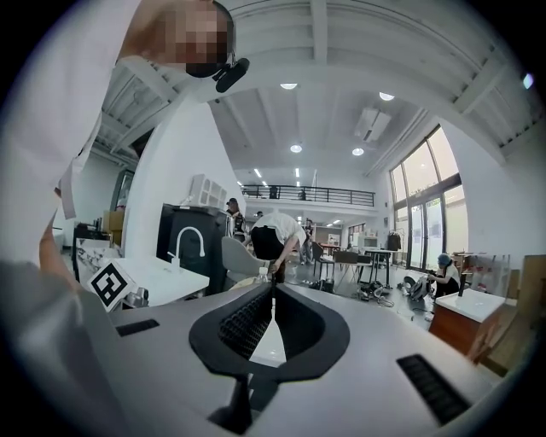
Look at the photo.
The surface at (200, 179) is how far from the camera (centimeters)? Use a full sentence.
Along the camera's viewing axis, the surface at (200, 179) is 233 centimeters out.
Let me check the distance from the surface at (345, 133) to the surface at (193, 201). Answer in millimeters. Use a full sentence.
The vector from the surface at (345, 133) to the surface at (193, 201) has a length of 5740 millimeters.
